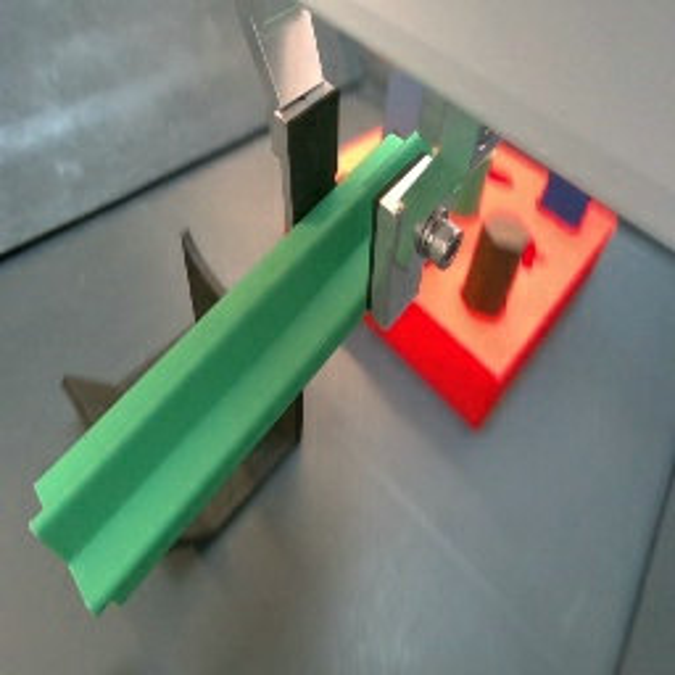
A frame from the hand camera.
Of the pair the spot at (649, 46) and the spot at (623, 235), the one farther out is the spot at (623, 235).
The spot at (228, 328) sits thirteen centimetres from the camera.
The depth at the spot at (515, 565) is twenty-six centimetres.
